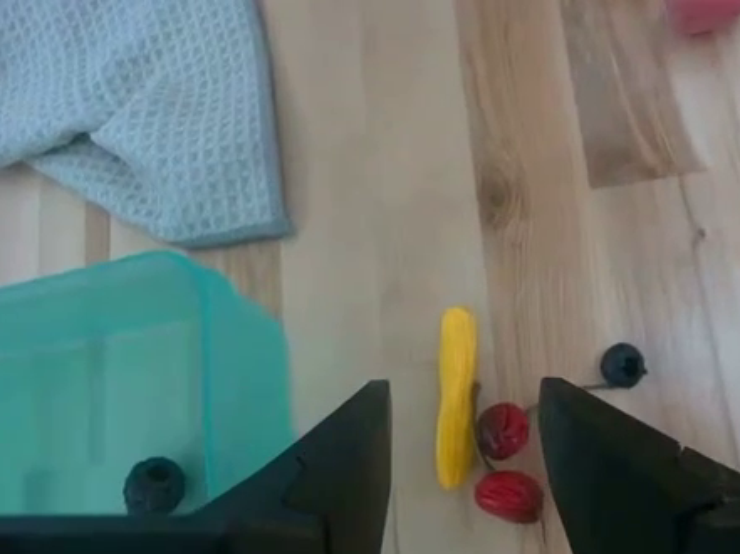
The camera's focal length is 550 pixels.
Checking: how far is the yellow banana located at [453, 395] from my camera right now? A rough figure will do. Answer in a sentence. The distance between the lens and the yellow banana located at [453, 395] is 198 mm.
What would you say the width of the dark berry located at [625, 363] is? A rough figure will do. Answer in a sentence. The breadth of the dark berry located at [625, 363] is about 15 mm.
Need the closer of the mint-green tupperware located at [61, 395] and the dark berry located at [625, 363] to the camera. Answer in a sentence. Out of the mint-green tupperware located at [61, 395] and the dark berry located at [625, 363], closest to the camera is the dark berry.
